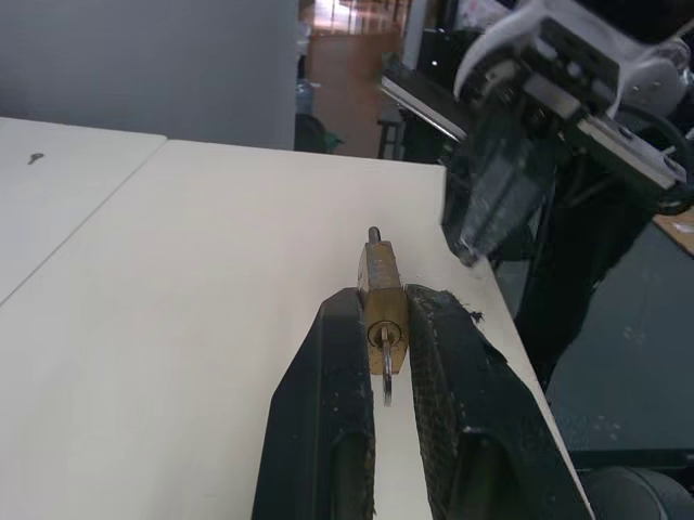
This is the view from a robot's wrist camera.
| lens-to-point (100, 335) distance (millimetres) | 287 |
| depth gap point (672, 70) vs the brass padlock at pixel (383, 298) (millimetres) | 130 |
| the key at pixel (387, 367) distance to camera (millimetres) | 92 |
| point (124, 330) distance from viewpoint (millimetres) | 292 |
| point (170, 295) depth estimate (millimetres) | 323 |
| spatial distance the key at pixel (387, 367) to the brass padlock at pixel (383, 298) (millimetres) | 15 |
